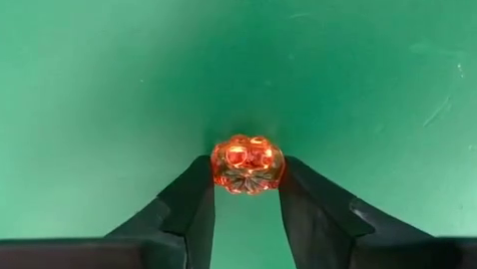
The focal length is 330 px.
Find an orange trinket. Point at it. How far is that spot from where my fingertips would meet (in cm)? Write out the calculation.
Where the fingertips would meet: at (247, 173), depth: about 11.0 cm
Orange trinket: at (247, 164), depth: about 10.3 cm
Ahead = object depth - fingertip depth = 10.3 - 11.0 = -0.7 cm
Right of the fingertips: about -0.1 cm
Down from the fingertips: about -0.4 cm
Distance = sqrt(ahead^2 + right^2 + down^2) = sqrt((-0.7)^2 + (-0.1)^2 + (-0.4)^2) = 0.8 cm
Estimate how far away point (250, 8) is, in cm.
9.4
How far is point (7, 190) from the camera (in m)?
0.124
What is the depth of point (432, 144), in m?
0.105
